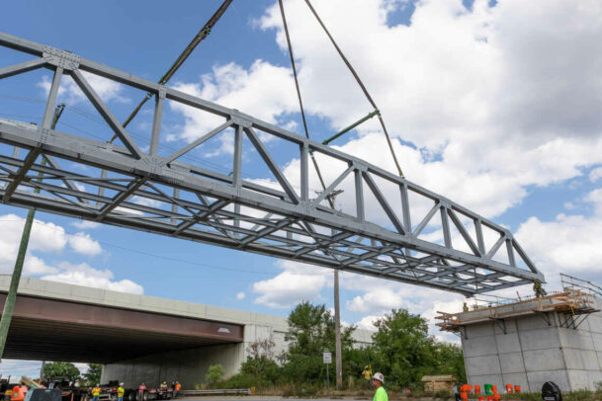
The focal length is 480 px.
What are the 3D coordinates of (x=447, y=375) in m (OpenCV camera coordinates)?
(10.39, 12.44, 34.08)

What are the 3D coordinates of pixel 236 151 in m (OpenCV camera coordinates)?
(-1.70, -1.30, 12.90)

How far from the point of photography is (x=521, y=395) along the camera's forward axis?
26.8 metres

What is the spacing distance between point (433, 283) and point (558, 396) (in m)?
8.25

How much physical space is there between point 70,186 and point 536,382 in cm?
2648

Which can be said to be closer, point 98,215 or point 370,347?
point 98,215

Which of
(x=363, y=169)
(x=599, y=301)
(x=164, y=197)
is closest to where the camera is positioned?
(x=164, y=197)

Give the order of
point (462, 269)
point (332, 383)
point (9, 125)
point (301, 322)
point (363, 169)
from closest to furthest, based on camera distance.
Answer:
point (9, 125)
point (363, 169)
point (462, 269)
point (332, 383)
point (301, 322)

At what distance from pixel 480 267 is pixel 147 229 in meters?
12.4

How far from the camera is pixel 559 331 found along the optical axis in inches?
1053

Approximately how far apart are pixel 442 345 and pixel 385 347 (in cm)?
837

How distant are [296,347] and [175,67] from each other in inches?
1574

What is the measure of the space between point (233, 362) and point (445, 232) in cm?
3856

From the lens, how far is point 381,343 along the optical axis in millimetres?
43761

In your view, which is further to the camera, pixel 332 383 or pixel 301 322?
pixel 301 322

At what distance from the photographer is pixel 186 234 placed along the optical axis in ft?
49.3

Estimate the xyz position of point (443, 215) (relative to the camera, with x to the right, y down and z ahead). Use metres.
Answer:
(5.33, 0.58, 17.93)

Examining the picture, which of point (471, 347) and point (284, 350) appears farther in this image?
point (284, 350)

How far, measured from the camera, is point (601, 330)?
94.8 ft

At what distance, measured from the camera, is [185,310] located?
46418 millimetres

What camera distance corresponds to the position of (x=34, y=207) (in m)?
13.3

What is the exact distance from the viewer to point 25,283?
123ft

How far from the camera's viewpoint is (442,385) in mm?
33004
